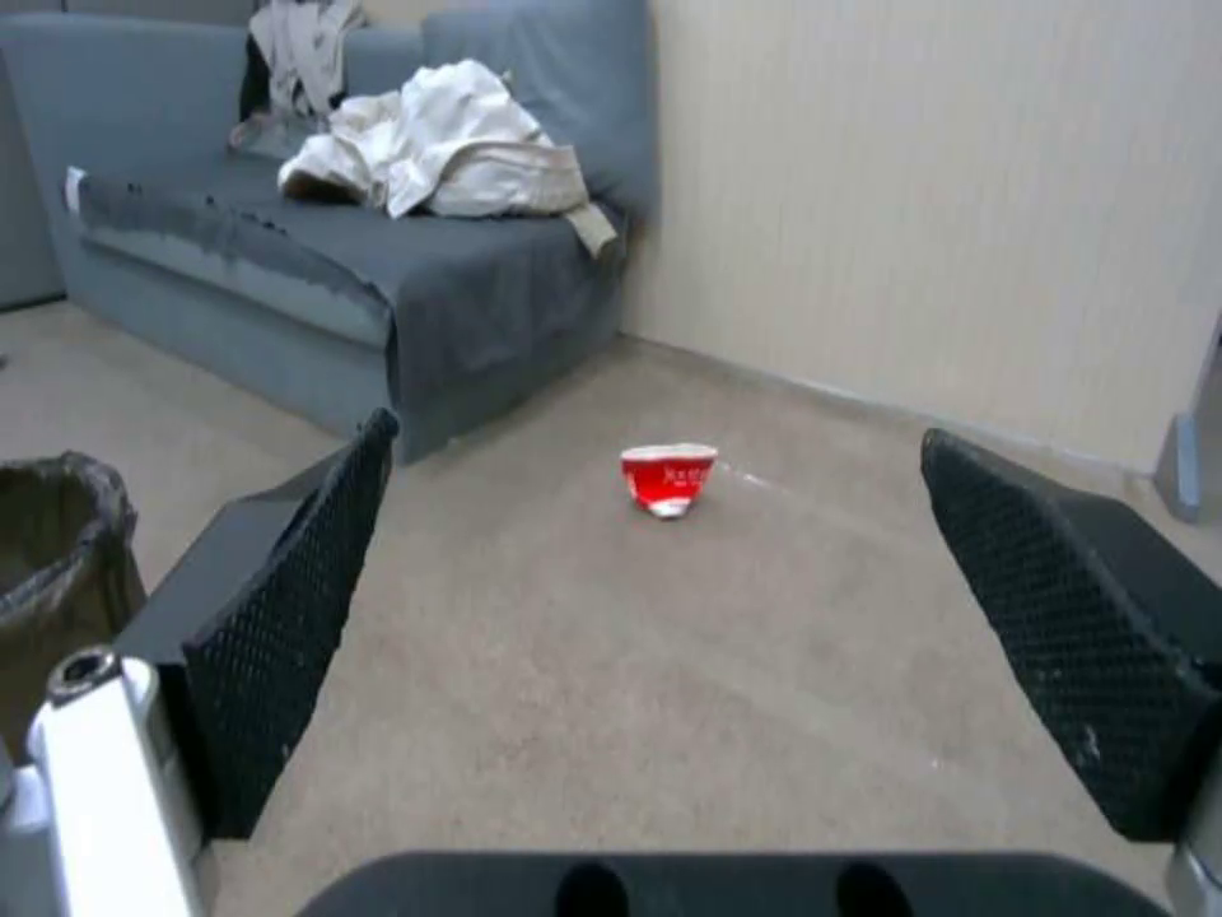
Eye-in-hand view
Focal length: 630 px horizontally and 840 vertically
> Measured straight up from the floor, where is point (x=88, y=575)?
0.231 m
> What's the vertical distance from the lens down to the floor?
0.490 m
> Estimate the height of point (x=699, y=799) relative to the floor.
0.000 m
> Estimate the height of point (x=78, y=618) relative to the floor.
0.211 m
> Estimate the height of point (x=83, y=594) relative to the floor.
0.224 m
